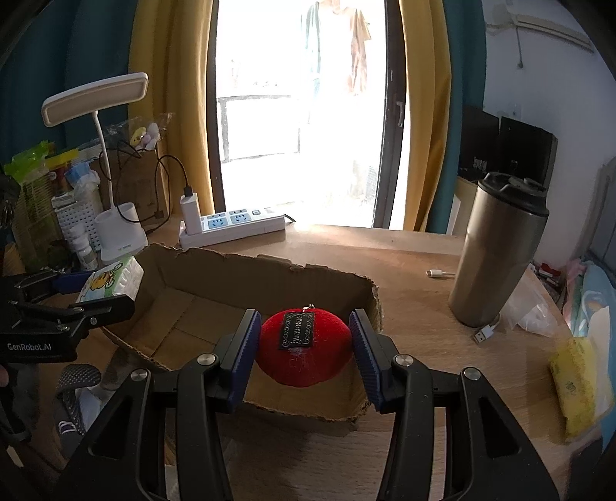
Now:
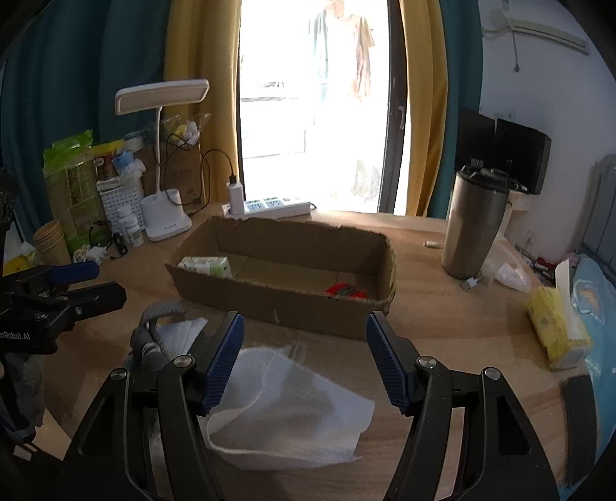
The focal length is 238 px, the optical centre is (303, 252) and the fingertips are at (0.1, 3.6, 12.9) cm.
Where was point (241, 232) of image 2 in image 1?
[183, 266]
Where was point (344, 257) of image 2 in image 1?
[315, 303]
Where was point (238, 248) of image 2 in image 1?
[182, 285]
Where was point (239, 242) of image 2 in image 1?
[182, 278]
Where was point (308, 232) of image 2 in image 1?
[264, 270]
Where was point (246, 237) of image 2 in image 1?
[190, 273]
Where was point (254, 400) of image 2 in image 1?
out of view
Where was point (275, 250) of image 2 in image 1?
[223, 291]
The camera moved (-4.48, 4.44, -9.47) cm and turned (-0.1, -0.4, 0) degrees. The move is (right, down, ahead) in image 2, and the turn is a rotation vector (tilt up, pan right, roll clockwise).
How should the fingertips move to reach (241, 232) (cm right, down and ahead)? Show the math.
In image 1: (183, 266)
Lens distortion: too large to triangulate
Depth ≈ 34.4 cm
Right of the camera ≈ -9.3 cm
Down from the camera ≈ -2.8 cm
Offset = (right, down, depth) - fingertips = (-9.3, -2.8, 34.4) - (0.1, 3.6, 12.9) = (-9.4, -6.4, 21.5) cm
Between the fingers? no
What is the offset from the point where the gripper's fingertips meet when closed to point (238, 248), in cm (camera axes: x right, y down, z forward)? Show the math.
In image 1: (182, 285)
Lens distortion: too large to triangulate
Depth ≈ 35.9 cm
Right of the camera ≈ -10.1 cm
Down from the camera ≈ -0.6 cm
Offset = (right, down, depth) - fingertips = (-10.1, -0.6, 35.9) - (0.1, 3.6, 12.9) = (-10.2, -4.2, 23.0) cm
Between the fingers? no
